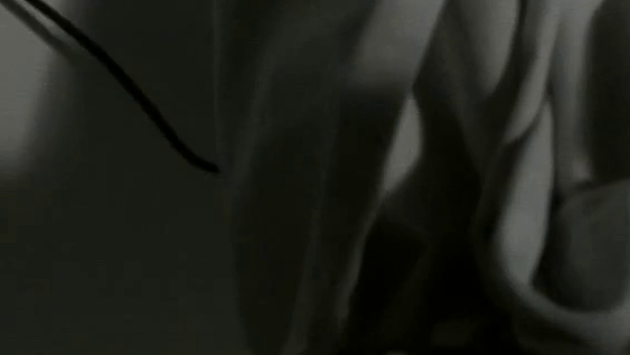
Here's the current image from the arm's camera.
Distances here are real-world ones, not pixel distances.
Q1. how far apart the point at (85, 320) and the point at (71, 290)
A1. 0.7 inches.

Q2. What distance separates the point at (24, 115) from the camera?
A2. 12.7 inches.

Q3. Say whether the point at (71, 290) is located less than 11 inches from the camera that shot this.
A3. No.

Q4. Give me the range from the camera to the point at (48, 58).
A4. 12.4 inches.

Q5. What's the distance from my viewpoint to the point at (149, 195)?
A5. 13.3 inches.

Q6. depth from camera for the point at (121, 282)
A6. 13.9 inches.

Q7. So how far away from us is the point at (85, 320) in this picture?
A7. 14.2 inches.

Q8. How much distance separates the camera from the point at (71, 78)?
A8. 12.6 inches.

